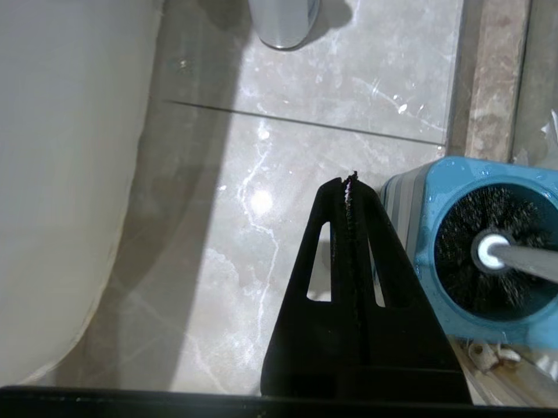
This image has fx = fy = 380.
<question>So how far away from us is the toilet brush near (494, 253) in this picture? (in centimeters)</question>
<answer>18.4 centimeters</answer>
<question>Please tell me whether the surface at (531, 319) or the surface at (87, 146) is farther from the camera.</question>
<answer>the surface at (87, 146)</answer>
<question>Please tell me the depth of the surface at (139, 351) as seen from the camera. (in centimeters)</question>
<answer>37.4 centimeters</answer>
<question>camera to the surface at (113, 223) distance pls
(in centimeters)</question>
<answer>35.8 centimeters</answer>
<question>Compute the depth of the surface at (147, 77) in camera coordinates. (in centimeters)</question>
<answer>35.6 centimeters</answer>
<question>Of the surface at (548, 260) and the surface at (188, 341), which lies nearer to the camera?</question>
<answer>the surface at (548, 260)</answer>
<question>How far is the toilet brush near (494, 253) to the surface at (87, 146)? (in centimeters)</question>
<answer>29.5 centimeters</answer>
